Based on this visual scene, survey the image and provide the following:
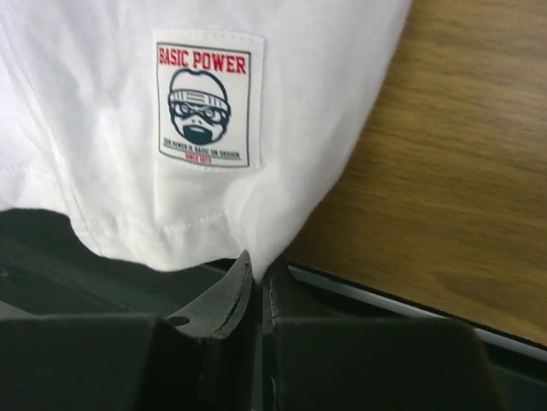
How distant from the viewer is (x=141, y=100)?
121 mm

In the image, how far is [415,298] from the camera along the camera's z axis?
0.453 ft

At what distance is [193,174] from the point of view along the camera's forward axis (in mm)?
124

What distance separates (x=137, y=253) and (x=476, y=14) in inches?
5.73

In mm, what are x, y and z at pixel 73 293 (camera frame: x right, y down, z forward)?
(-133, 58, 230)

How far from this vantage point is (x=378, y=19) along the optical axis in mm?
89

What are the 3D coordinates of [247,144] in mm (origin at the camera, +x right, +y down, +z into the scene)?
(-8, -20, 114)

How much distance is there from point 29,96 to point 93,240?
0.063 metres

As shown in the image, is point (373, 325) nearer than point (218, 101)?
Yes

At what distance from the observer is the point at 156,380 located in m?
0.036

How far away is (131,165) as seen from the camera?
5.32 inches

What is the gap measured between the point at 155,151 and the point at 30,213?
0.121m

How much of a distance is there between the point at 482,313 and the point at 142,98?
147mm

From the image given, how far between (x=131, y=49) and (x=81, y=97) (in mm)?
30

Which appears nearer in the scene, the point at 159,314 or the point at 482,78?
the point at 482,78

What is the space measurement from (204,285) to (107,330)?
0.490 feet

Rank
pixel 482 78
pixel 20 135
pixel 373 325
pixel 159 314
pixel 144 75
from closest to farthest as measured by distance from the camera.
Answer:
pixel 373 325 → pixel 482 78 → pixel 144 75 → pixel 20 135 → pixel 159 314

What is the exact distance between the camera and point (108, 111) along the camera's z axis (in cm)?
12.9

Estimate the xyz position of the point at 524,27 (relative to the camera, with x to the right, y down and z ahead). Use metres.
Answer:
(0.059, -0.042, 0.082)

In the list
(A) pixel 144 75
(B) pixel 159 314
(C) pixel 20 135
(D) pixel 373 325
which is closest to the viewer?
(D) pixel 373 325

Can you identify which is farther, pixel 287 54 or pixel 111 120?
pixel 111 120

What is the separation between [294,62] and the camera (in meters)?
0.100

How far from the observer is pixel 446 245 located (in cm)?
12.1
